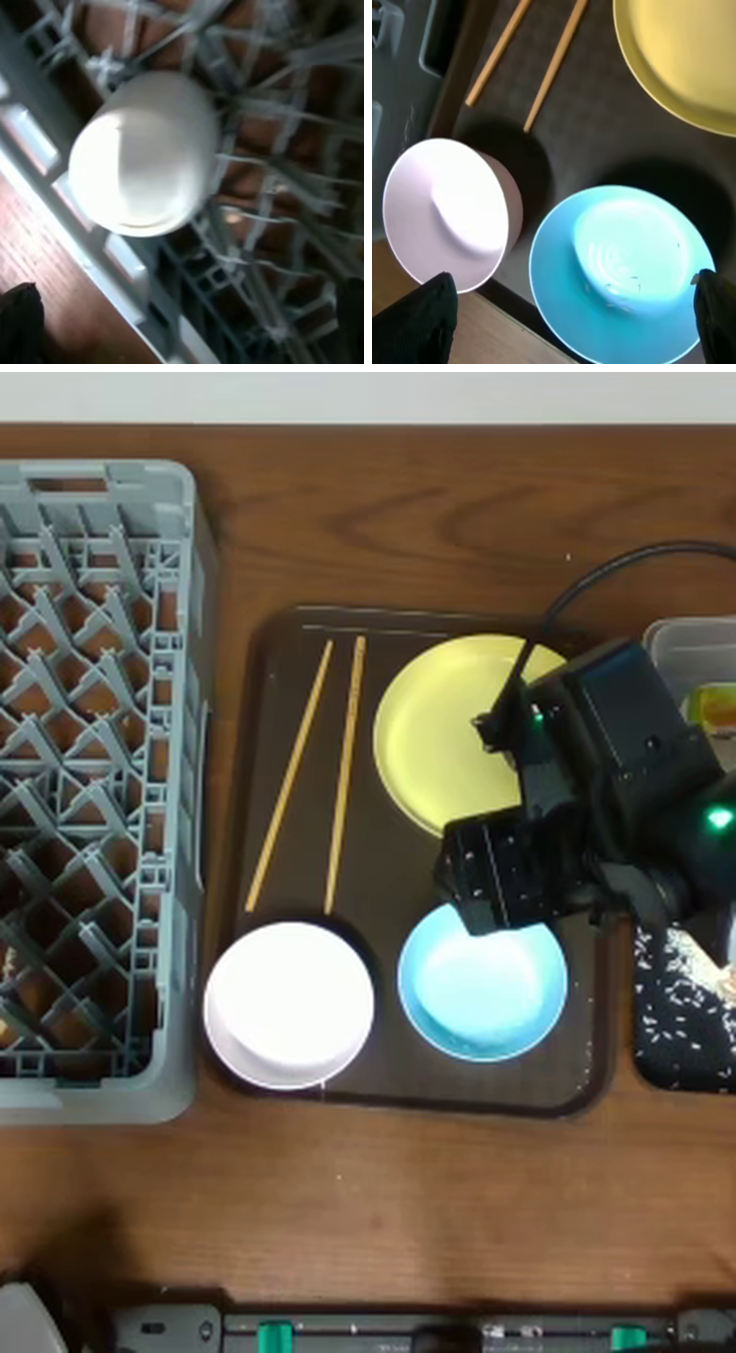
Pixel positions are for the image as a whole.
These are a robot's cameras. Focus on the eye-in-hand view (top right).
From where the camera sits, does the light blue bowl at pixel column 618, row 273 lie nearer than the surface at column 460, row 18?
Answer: Yes
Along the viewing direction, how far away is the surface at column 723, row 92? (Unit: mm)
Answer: It's roughly 213 mm from the lens.
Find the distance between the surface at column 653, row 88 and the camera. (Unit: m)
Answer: Its depth is about 0.221 m.
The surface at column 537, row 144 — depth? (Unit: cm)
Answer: I'd estimate 27.1 cm.
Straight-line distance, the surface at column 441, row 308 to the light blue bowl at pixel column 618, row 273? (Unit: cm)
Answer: 18.2 cm or so.
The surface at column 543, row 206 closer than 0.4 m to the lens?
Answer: Yes
